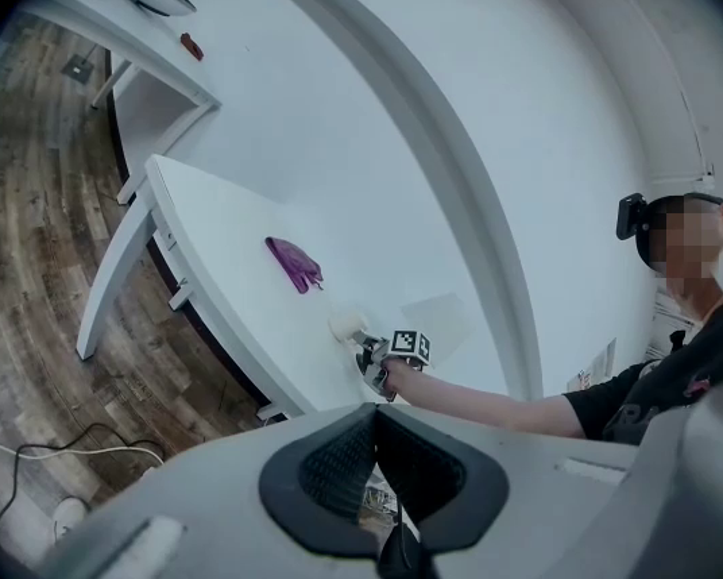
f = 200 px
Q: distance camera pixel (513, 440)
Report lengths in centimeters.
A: 5.4 cm
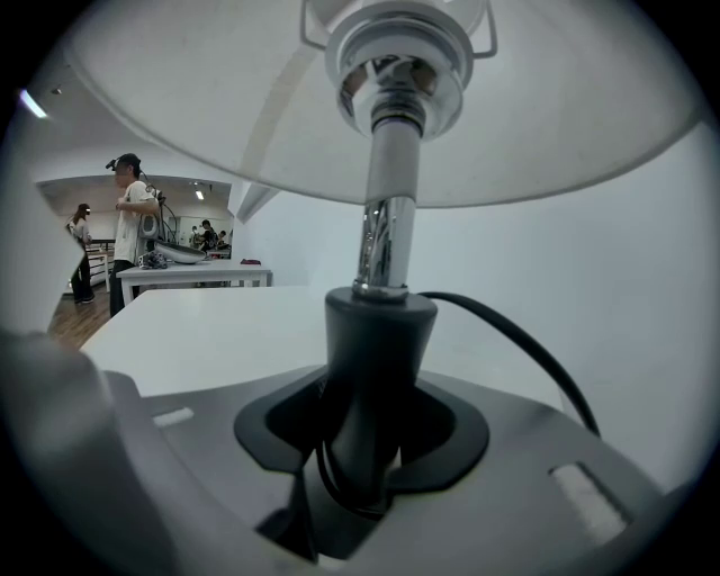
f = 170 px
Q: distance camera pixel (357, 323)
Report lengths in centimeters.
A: 6.2 cm
